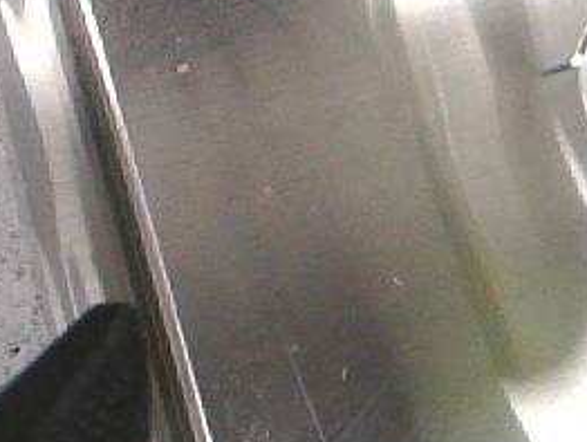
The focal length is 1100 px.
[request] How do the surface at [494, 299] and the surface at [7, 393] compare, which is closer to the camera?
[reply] surface at [7, 393]
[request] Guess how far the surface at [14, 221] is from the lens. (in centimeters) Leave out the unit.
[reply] 28.5
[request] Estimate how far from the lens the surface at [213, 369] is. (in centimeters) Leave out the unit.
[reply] 47.1
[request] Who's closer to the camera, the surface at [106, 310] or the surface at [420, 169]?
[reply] surface at [106, 310]
